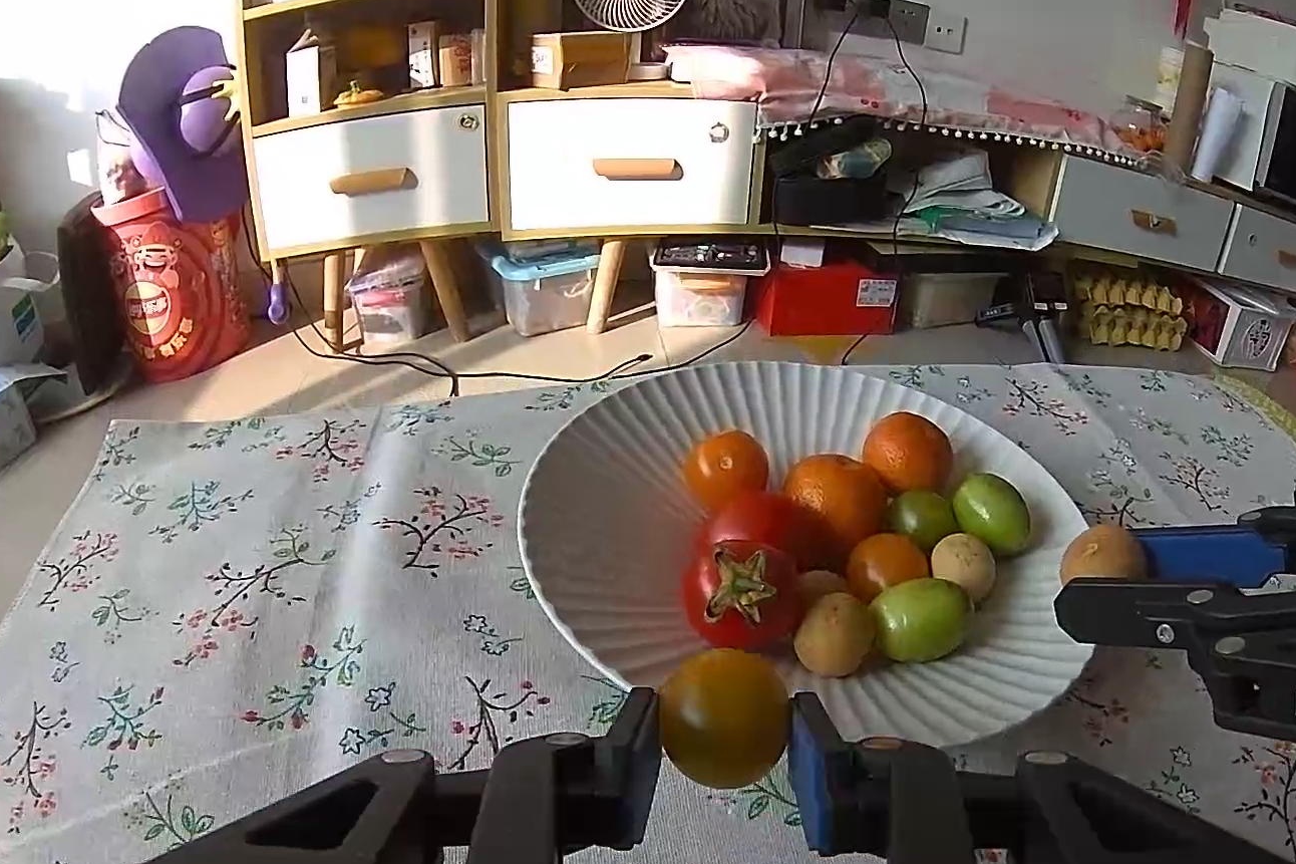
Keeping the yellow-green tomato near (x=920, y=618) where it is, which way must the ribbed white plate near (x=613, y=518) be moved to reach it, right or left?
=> Right
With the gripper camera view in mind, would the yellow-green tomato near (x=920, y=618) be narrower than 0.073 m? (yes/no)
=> Yes
